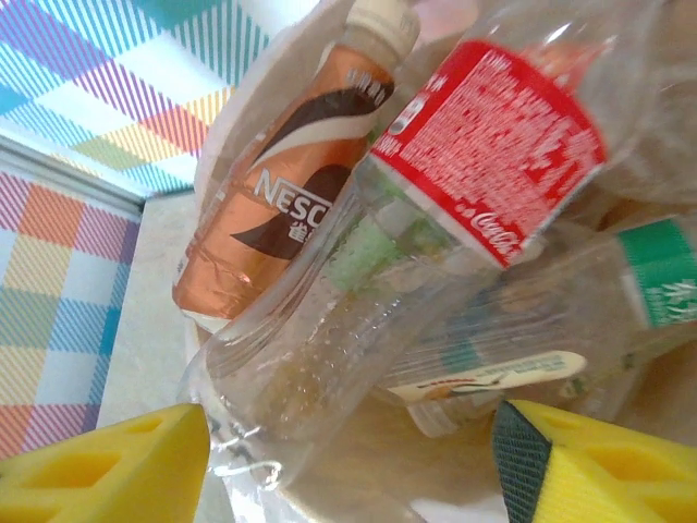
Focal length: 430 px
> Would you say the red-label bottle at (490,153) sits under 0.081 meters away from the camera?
No.
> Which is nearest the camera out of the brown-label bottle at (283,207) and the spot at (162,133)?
The brown-label bottle at (283,207).
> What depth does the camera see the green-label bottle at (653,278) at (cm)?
~14.6 centimeters.
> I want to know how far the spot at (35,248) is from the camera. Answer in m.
~0.695 meters.
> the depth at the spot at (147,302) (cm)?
~71.8 centimeters.
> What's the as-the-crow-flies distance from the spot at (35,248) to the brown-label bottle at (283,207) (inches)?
~27.8 inches.
